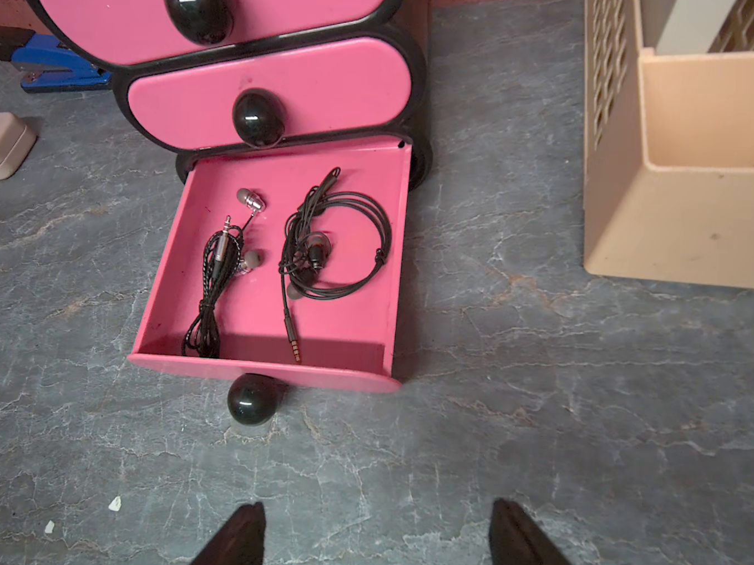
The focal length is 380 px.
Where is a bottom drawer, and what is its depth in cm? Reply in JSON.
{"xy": [347, 327], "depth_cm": 25.4}
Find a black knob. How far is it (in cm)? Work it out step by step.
Pixel: (198, 11)
Opposite edges: (170, 16), (231, 16)
Size in the image = 231 − 170 = 61 px
Actual size ≈ 2.7 cm
Depth = focal length × actual size ÷ size in the image = 380 × 2.7 ÷ 61 = 16.8 cm
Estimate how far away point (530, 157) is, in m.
0.289
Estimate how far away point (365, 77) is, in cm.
21.1
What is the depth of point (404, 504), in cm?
21.2
